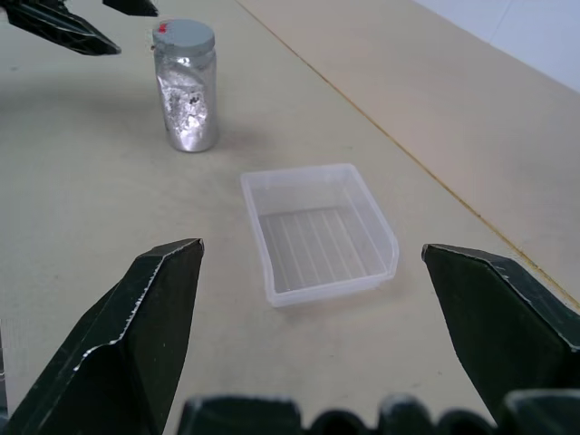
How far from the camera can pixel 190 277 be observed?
9.3 cm

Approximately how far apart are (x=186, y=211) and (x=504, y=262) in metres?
0.269

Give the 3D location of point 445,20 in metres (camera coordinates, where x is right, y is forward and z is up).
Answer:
(0.326, 0.722, 0.402)

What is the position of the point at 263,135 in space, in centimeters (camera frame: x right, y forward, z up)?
(-2.4, 38.9, 8.9)

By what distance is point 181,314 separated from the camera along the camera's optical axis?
0.083 meters

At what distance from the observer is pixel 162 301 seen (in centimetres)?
7.1

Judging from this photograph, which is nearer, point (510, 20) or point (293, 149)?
point (293, 149)

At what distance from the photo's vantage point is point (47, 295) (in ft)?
0.799

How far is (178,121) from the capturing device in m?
0.331

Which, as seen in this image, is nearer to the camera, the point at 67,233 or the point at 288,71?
the point at 67,233

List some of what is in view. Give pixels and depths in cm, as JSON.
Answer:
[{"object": "box", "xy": [317, 231], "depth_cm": 31.1}]

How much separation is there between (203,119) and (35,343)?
220 millimetres

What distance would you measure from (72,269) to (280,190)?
16.9 cm

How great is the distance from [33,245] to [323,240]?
22.6 cm

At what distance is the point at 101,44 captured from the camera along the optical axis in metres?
0.303

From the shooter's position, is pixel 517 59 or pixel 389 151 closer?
pixel 389 151

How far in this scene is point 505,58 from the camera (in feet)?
2.067

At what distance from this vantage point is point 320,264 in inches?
11.35
